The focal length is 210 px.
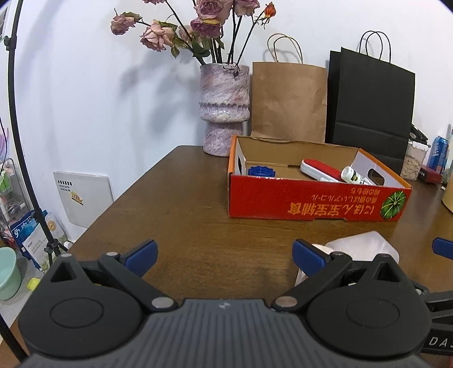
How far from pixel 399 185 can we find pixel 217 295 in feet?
1.207

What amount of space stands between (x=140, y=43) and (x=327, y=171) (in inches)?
26.36

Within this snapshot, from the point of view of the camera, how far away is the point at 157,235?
0.270 metres

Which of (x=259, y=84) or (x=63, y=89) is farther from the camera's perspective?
(x=63, y=89)

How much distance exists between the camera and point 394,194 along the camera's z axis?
0.268 meters

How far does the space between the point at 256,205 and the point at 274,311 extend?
0.241 metres

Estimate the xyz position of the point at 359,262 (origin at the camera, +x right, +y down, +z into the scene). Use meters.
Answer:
(0.068, 0.037, 0.087)

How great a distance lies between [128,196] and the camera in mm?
359

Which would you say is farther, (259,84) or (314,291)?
(259,84)

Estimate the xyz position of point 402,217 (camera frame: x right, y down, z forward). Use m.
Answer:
(0.349, 0.056, 0.305)

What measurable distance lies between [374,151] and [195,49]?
20.70 inches

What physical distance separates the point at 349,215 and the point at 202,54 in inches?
18.38

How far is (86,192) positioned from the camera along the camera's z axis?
0.835 meters

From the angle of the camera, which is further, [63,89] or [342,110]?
[63,89]

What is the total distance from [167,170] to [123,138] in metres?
0.366

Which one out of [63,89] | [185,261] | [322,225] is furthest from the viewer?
[63,89]

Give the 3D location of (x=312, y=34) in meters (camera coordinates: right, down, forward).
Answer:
(0.246, -0.439, 0.445)

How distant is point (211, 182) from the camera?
412mm

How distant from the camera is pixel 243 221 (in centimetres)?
30.4

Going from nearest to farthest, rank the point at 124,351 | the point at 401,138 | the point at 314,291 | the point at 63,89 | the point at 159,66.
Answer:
the point at 124,351, the point at 314,291, the point at 401,138, the point at 159,66, the point at 63,89

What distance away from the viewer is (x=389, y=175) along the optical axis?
0.330 m

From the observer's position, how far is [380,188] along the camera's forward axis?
0.265 meters

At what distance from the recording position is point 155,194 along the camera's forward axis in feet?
1.204
